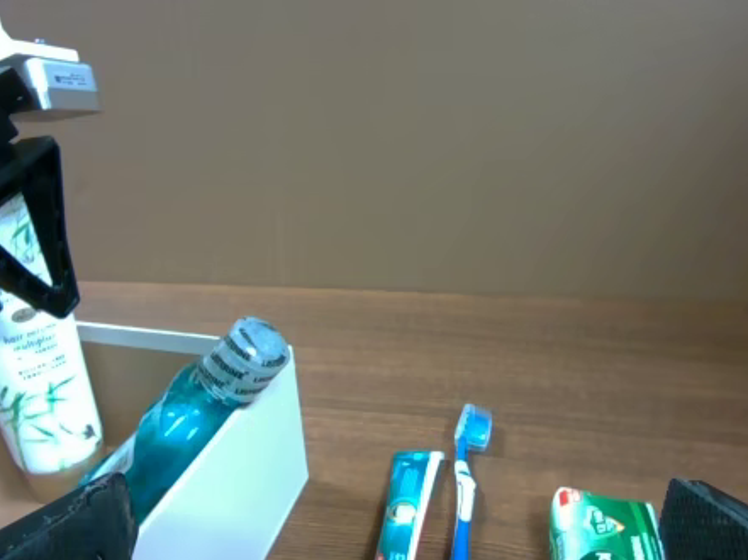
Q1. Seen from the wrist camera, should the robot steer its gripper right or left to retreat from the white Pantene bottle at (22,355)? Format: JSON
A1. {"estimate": "right"}

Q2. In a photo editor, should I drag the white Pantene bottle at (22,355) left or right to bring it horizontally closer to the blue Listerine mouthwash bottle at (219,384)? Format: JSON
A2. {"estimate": "right"}

